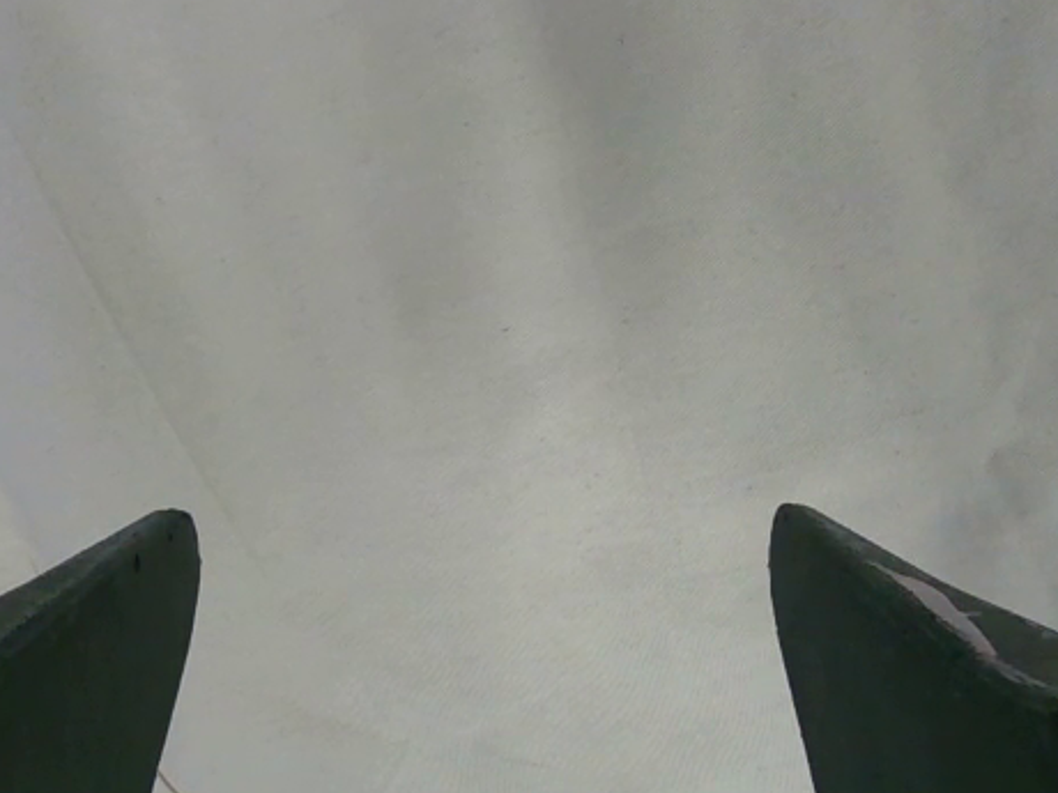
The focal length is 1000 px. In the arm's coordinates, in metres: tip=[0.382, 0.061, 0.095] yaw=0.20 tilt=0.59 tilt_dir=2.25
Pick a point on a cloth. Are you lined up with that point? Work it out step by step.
Cloth: at (472, 214)
Spot straight below the gripper: (588, 366)
Gap right in the image ~ -0.026 m
Gap up in the image ~ 0.033 m
Image right, in the arm's axes = (cos(yaw), sin(yaw)) = (cos(0.20), sin(0.20)) = (0.980, 0.199)
Image up, in the arm's axes = (-sin(yaw), cos(yaw)) = (-0.199, 0.980)
Move = gap right * image right + gap up * image up = -0.026 * (0.980, 0.199) + 0.033 * (-0.199, 0.980) = (-0.032, 0.027) m
New position = tip + move = (0.382, 0.061) + (-0.032, 0.027) = (0.350, 0.088) m
Distance to move = sqrt((-0.032)**2 + 0.027**2) = 0.042 m
Lined up (within 0.02 m)? 0.042 >= 0.02, so no
